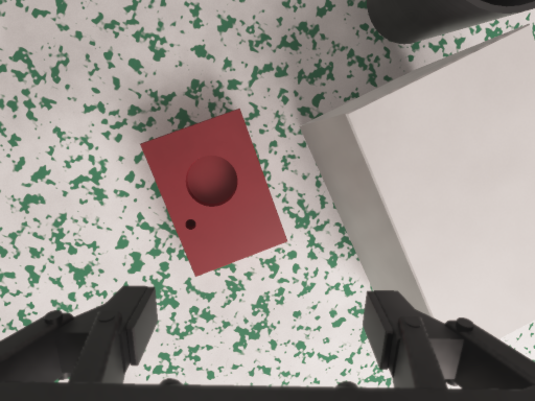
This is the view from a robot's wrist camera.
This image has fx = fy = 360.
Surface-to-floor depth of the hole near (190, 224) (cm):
1
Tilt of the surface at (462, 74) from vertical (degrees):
90
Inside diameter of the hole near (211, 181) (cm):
3
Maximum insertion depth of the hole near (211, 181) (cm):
1
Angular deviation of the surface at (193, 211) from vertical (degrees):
90
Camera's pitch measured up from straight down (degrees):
11
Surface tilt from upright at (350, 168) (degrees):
0
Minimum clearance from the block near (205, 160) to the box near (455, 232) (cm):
4
